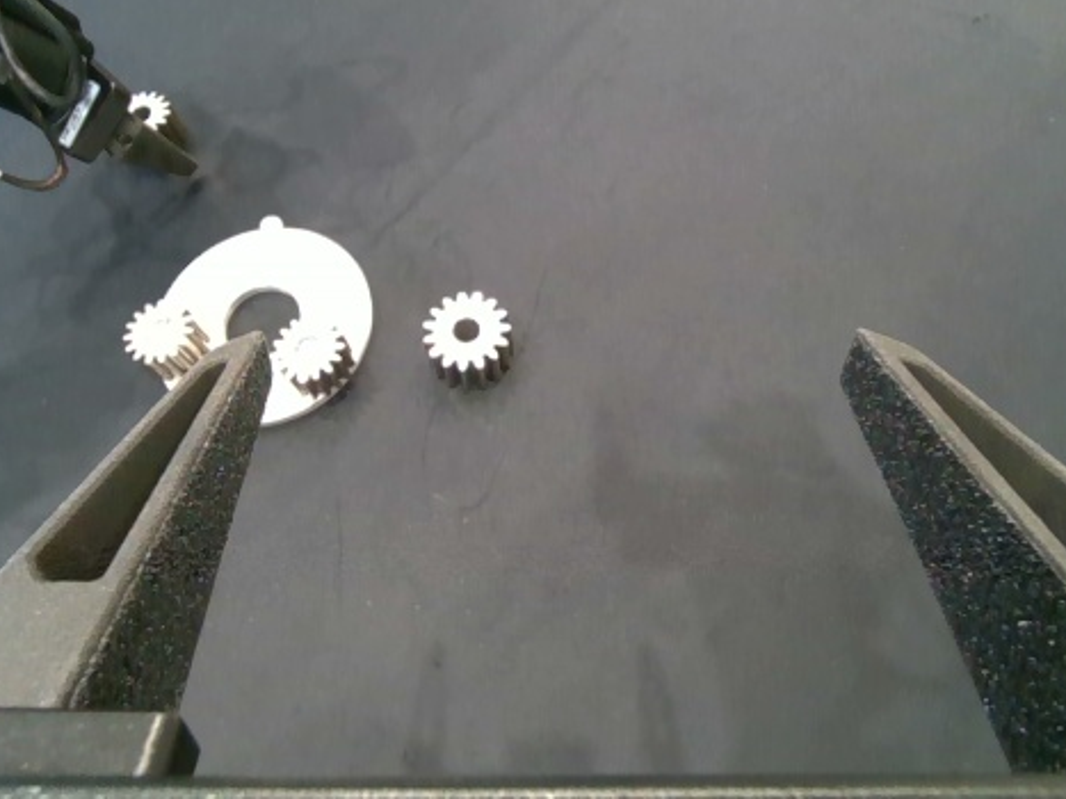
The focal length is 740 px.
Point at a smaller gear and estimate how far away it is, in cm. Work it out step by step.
Location: (309, 350)
Endpoints: (285, 328), (342, 384)
Apparent span = √((342 - 285)² + (384 - 328)²) = 80 px
Physical span ≈ 4.9 cm
Depth = focal length × physical span / apparent span = 740 × 4.9 / 80 = 45.3 cm
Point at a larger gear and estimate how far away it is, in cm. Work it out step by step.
Location: (471, 352)
Endpoints: (463, 292), (473, 386)
Apparent span = √((473 - 463)² + (386 - 292)²) = 95 px
Physical span ≈ 5.5 cm
Depth = focal length × physical span / apparent span = 740 × 5.5 / 95 = 42.8 cm
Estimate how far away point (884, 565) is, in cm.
38.9
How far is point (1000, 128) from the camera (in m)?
0.494
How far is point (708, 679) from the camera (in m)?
0.374
